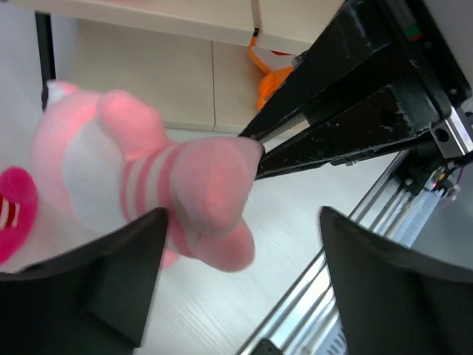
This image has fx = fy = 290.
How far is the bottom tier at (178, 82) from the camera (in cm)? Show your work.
Actual size ≈ 31.0 cm
Edge pixels: (72, 65), (256, 95)
Size in pixels = √((256 − 72)² + (95 − 65)²) = 186 px
Depth = focal length × actual size ÷ size in pixels = 290 × 31.0 ÷ 186 = 48.3 cm
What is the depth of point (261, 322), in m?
0.44
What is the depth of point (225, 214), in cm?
12.4
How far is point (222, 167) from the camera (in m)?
0.13
